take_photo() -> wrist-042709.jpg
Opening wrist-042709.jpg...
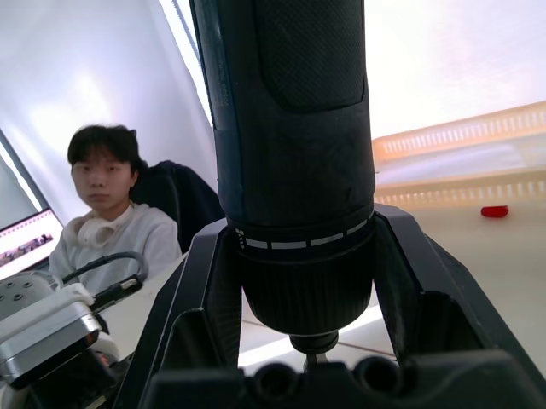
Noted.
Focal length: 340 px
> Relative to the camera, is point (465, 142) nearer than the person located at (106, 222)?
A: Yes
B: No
A: Yes
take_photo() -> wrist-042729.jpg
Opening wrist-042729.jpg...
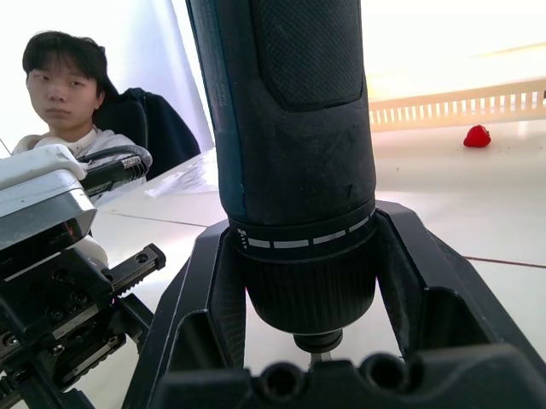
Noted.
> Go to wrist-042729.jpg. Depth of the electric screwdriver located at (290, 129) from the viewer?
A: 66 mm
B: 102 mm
A: 66 mm
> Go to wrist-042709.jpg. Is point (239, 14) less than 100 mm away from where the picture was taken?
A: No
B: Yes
B: Yes
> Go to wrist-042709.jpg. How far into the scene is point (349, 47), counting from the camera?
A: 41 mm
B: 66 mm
B: 66 mm
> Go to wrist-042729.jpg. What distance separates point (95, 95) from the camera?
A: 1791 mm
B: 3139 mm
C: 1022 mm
C: 1022 mm
